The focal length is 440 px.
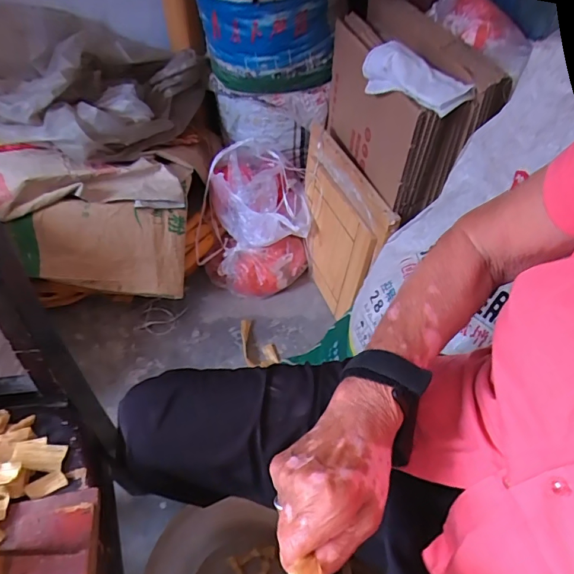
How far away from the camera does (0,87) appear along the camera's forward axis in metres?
0.907

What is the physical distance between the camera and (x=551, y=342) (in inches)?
11.91

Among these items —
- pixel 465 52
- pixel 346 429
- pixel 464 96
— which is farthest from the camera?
pixel 465 52

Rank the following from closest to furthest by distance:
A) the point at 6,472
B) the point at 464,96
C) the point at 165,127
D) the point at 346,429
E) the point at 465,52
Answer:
the point at 346,429, the point at 6,472, the point at 464,96, the point at 465,52, the point at 165,127

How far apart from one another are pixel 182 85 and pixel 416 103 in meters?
0.566

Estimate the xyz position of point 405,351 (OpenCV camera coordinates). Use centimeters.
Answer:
(9.5, 5.2, 35.6)

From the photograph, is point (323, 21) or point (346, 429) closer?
point (346, 429)

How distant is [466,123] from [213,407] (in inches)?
24.53

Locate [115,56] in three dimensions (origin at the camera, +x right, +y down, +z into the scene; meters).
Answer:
(-0.389, -0.524, 1.007)

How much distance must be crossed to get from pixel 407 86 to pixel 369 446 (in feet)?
2.055

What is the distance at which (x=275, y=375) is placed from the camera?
446 millimetres

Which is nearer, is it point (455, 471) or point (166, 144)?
point (455, 471)

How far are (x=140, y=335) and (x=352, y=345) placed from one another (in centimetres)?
53.7

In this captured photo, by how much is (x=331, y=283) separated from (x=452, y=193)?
16.14 inches

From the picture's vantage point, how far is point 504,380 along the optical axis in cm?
32.8

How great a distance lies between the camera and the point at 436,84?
73.4 cm

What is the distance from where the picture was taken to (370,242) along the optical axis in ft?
2.866

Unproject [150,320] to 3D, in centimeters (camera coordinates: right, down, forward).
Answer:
(-33.0, 8.1, 107.3)

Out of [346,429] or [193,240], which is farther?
[193,240]

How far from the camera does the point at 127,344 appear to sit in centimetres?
104.5

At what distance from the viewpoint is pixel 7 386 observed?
0.510 m

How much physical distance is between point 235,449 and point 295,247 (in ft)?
2.430

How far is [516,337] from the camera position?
33.4cm
